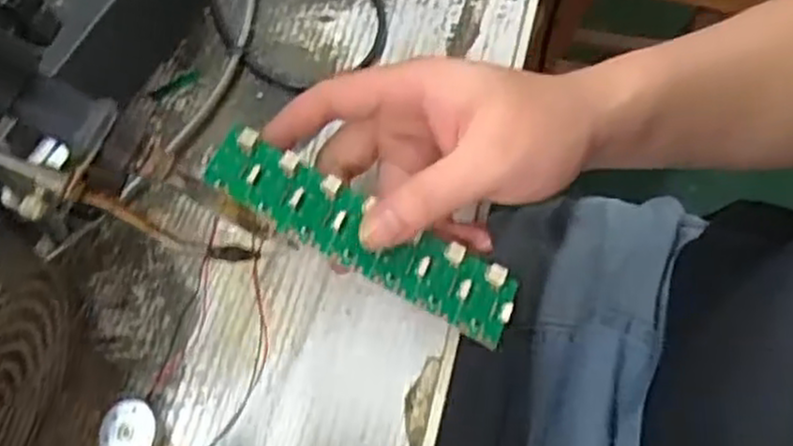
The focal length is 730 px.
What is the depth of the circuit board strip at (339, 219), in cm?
30.0
